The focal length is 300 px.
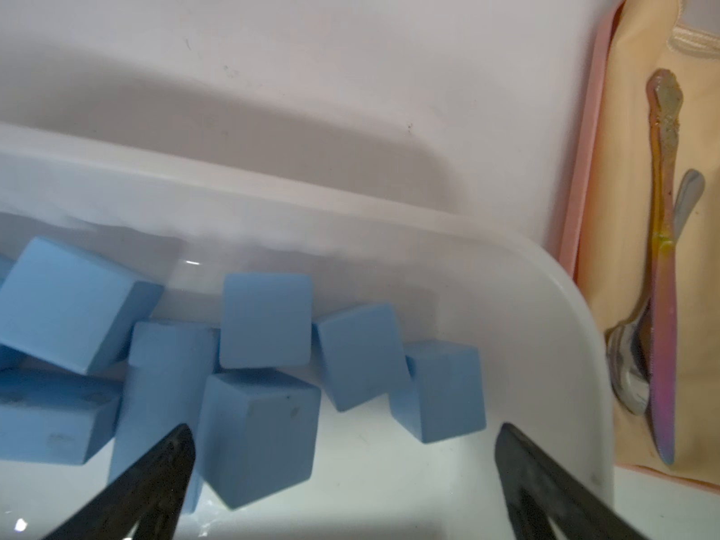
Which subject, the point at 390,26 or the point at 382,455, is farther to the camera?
the point at 390,26

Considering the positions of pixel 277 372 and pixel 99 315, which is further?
pixel 277 372

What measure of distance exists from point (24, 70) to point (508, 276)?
7.74 inches

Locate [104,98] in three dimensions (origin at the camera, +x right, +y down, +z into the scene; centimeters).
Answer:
(-10.7, -6.6, 12.0)

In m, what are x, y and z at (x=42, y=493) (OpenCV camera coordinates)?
(-0.113, 0.074, 0.103)

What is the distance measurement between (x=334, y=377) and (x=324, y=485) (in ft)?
0.189

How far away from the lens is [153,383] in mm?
101

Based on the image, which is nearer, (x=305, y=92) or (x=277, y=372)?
(x=277, y=372)

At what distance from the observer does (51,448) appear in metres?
0.082

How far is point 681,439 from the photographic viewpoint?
0.179m

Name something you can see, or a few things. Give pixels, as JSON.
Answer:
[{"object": "white tray", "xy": [383, 234]}]

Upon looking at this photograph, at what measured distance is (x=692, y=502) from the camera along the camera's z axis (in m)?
0.200

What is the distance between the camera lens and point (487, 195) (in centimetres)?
17.3

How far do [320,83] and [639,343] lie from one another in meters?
0.221

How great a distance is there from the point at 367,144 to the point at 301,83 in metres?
0.042

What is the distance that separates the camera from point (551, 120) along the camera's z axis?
7.56 inches

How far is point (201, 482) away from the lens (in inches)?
4.21

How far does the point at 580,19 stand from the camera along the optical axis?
20.7 centimetres
